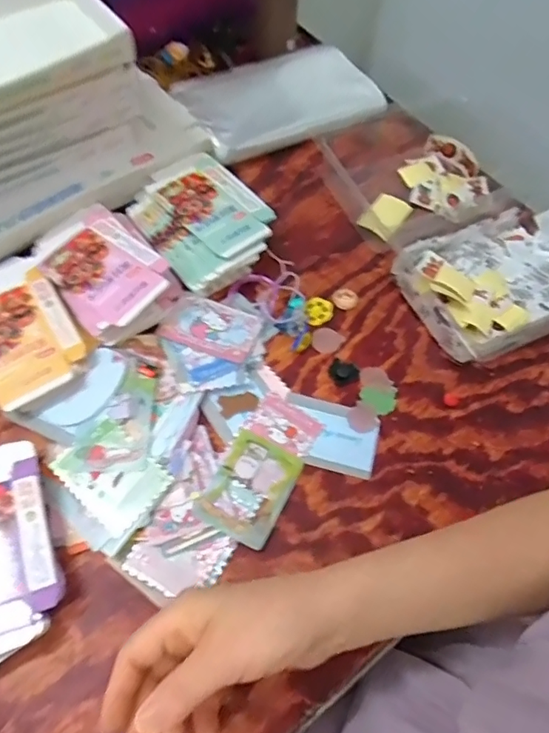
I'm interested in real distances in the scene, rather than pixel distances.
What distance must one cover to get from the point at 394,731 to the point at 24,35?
721 millimetres

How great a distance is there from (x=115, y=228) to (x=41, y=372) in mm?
165

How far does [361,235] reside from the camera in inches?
24.28

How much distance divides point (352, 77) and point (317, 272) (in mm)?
319

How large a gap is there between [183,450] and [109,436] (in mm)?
63

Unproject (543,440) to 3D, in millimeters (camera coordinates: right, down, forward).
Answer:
(247, 68, 502)

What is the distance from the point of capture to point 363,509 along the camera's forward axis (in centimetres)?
46.3

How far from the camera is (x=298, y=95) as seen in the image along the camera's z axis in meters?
0.774

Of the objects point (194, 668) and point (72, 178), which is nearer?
point (194, 668)

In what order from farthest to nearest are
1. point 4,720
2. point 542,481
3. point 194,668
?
point 542,481 → point 4,720 → point 194,668

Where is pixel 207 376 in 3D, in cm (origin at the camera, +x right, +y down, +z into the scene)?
(-6.1, 0.9, 49.8)

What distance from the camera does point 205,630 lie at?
0.299 metres

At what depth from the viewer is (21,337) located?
0.494 metres

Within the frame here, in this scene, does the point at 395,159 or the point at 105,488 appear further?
the point at 395,159

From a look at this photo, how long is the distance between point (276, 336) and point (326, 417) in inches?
3.80

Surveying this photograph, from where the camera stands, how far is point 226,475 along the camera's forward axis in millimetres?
461

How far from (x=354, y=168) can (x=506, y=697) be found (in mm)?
615

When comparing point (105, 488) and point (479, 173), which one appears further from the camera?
point (479, 173)

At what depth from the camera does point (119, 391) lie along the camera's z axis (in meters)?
0.486

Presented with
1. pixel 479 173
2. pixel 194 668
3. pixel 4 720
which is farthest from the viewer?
pixel 479 173

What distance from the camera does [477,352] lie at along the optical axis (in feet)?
1.606

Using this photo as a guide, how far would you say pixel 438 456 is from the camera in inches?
19.22

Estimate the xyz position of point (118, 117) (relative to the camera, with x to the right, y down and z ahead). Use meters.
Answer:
(-0.162, -0.257, 0.565)
